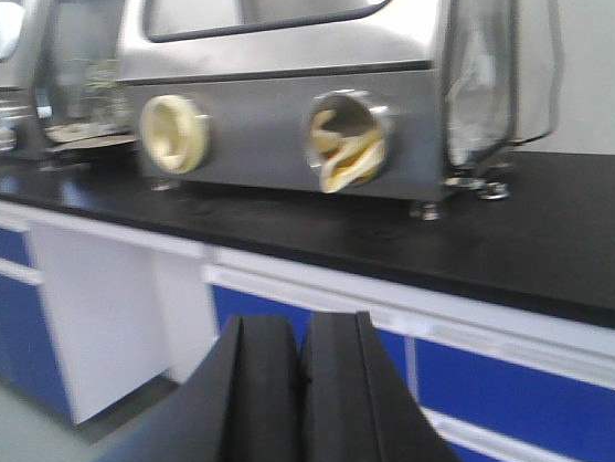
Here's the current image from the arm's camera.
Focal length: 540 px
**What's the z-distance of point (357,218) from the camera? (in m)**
about 0.877 metres

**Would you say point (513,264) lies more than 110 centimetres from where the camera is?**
nope

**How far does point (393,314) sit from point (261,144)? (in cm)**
about 40.4 centimetres

